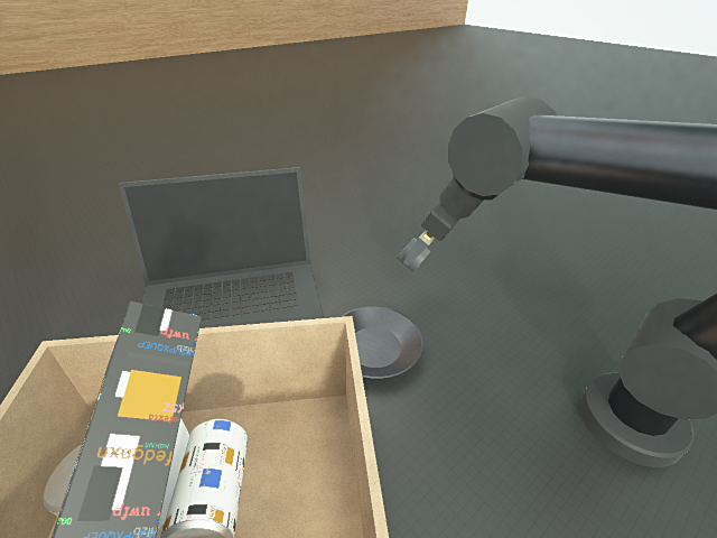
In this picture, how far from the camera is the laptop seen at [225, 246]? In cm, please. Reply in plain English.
The z-distance from the camera to the laptop seen at [225, 246] is 85.5cm.
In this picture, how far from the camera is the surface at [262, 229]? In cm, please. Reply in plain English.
The z-distance from the camera to the surface at [262, 229] is 86.2cm.
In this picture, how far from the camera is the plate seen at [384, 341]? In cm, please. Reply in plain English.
The z-distance from the camera to the plate seen at [384, 341] is 74.0cm.
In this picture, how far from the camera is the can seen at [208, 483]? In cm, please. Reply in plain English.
The z-distance from the camera to the can seen at [208, 483] is 39.0cm.
